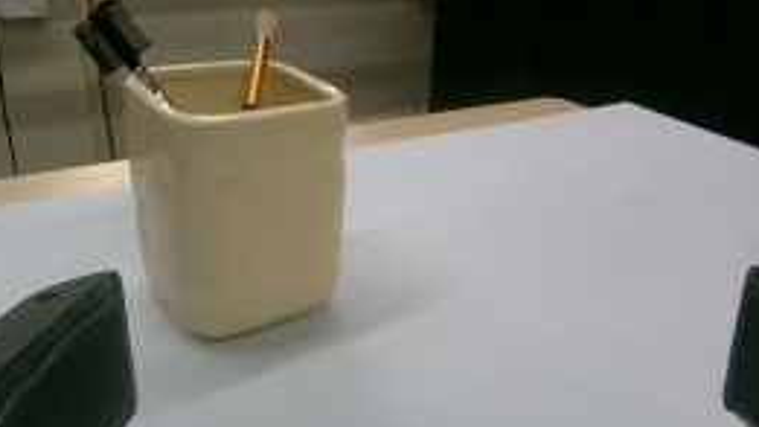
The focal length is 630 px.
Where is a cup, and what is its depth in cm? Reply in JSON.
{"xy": [237, 201], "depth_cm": 25.9}
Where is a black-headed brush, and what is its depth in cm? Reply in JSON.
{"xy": [106, 42], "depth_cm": 27.0}
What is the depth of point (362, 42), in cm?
181.4
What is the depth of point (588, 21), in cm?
137.8
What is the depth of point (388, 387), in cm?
27.9
